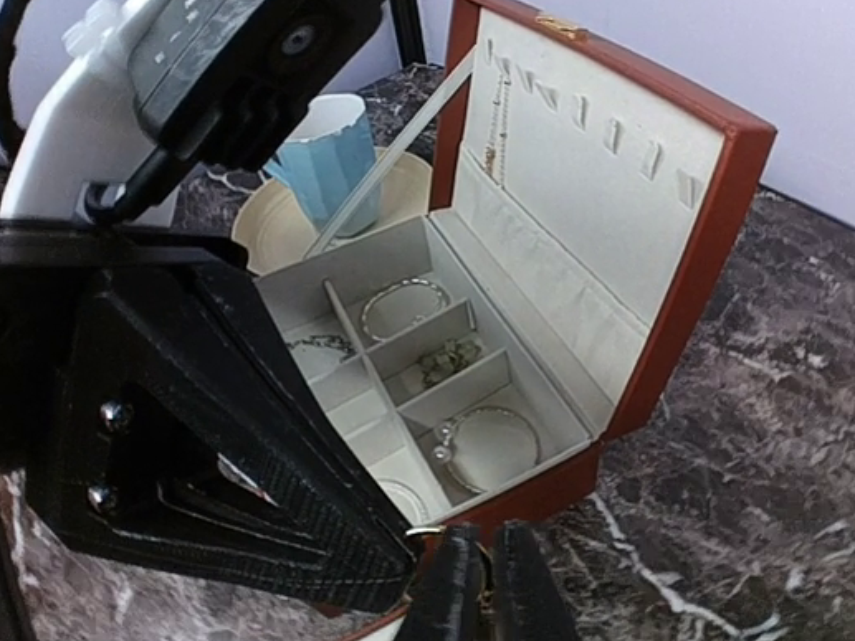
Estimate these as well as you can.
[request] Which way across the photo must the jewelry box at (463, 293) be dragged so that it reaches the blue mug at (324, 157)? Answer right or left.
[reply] Left.
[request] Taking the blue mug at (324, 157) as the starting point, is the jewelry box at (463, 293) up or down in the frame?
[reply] Down.
